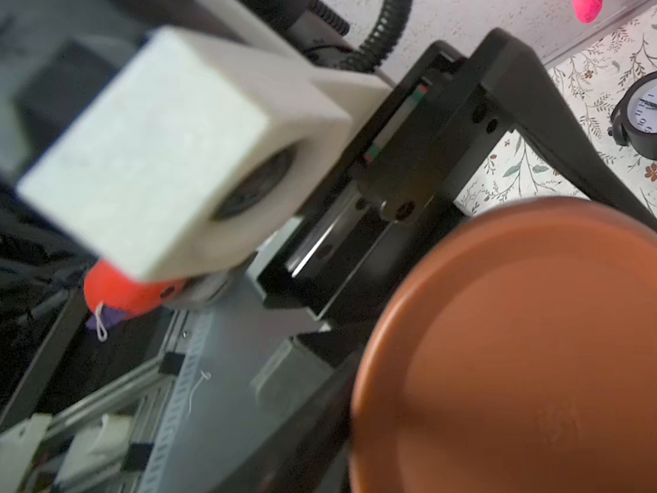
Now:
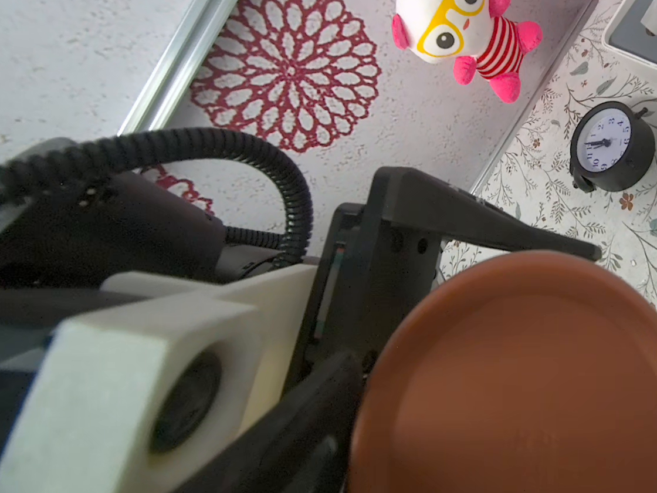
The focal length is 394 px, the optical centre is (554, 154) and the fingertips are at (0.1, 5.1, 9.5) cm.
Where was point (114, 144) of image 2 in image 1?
out of view
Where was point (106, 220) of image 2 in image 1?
out of view
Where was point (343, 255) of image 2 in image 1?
[424, 94]
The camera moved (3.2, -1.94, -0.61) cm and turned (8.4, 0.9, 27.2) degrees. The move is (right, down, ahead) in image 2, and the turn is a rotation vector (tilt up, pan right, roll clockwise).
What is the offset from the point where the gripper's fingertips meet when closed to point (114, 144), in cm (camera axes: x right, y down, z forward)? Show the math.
Match in image 1: out of view, so can't triangulate
Depth: about 11.3 cm
Right of the camera = (x - centre x) * depth / focal length = (114 - 554) * 11.3 / 394 = -12.6 cm
Down from the camera = (y - centre y) * depth / focal length = (144 - 154) * 11.3 / 394 = -0.3 cm
From the fingertips = (right, down, depth) - fingertips = (-12.6, -0.3, 11.3) - (0.1, 5.1, 9.5) = (-12.7, -5.4, 1.8) cm
Between the fingers? no
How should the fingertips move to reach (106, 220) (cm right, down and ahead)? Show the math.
Match in image 1: out of view, so can't triangulate
Depth: about 12.8 cm
Right of the camera: about -14.6 cm
Down from the camera: about 2.0 cm
From the fingertips = (right, down, depth) - fingertips = (-14.6, 2.0, 12.8) - (0.1, 5.1, 9.5) = (-14.7, -3.1, 3.3) cm
Between the fingers? no
